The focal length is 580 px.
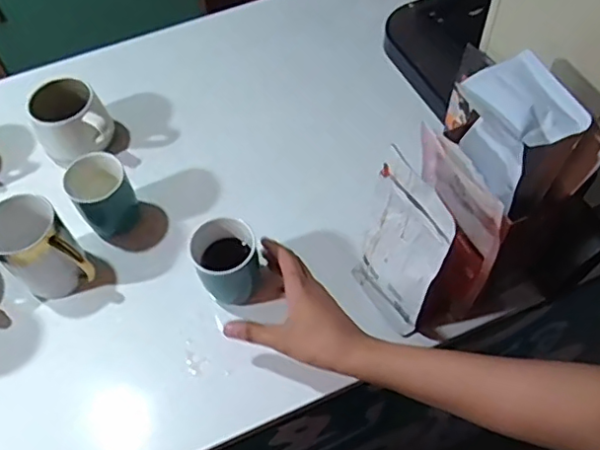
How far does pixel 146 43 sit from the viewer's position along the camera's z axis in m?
0.923

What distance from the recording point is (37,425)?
0.576 metres

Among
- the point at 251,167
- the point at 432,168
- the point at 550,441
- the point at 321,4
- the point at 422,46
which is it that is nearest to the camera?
the point at 550,441

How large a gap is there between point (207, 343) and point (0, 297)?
237 millimetres

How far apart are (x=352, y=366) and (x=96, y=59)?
67.2cm

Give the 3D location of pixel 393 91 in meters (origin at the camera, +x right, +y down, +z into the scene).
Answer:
(0.153, -0.219, 0.955)

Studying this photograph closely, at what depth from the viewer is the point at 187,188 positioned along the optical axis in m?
0.688

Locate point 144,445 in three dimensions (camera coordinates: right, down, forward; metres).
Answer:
(-0.151, 0.215, 0.567)

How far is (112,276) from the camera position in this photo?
63.8cm

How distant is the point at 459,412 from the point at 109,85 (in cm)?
73.7

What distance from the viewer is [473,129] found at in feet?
1.724

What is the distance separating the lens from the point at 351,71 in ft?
3.195

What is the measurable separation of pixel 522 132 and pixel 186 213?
387 millimetres

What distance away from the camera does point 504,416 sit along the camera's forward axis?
456 millimetres

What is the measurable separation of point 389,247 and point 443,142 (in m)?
0.119

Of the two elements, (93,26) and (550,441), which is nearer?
(550,441)

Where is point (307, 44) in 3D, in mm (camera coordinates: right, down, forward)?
(12, -298, 963)

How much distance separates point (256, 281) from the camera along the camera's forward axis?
0.619 meters

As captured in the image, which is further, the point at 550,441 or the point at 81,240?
the point at 81,240

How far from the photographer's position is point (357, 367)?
0.496 metres

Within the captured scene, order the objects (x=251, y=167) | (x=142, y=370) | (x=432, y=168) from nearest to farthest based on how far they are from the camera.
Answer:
(x=432, y=168) → (x=142, y=370) → (x=251, y=167)

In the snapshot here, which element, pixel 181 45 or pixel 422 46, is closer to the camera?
pixel 422 46

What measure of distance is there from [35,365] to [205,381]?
0.594 ft
